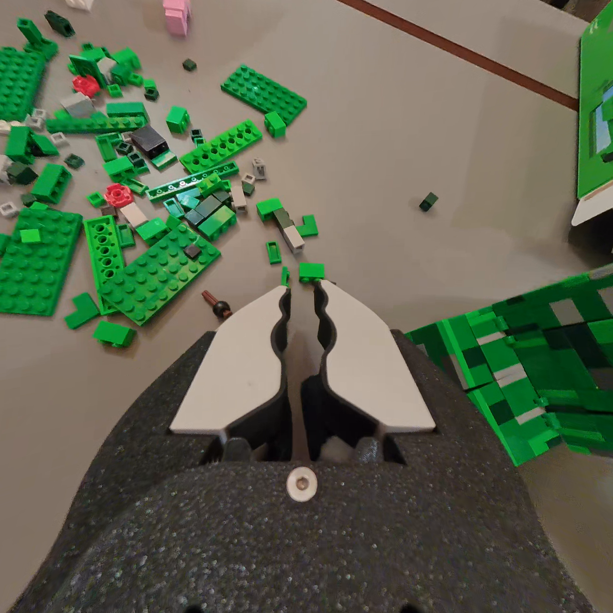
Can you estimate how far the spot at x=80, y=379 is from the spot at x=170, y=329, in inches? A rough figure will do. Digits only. 2
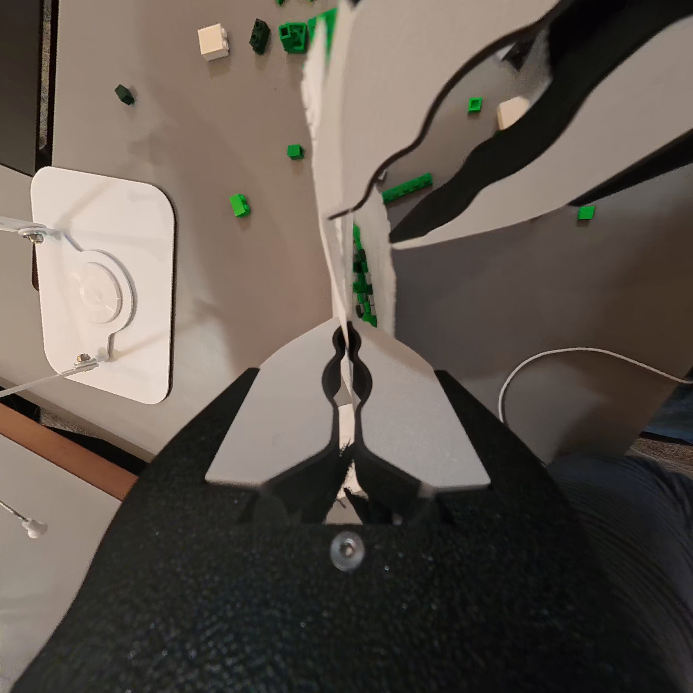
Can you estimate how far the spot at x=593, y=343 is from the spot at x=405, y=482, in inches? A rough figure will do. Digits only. 9
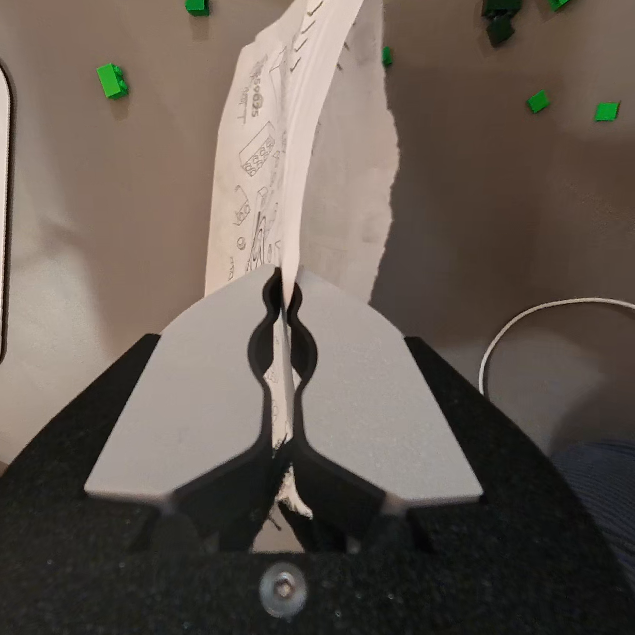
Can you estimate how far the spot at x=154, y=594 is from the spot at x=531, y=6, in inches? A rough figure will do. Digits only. 11
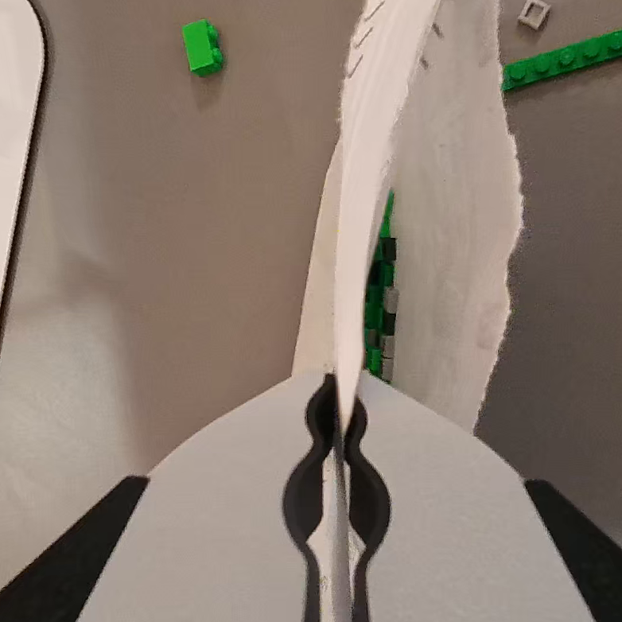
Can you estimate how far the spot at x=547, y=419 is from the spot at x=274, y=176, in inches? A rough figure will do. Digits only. 6
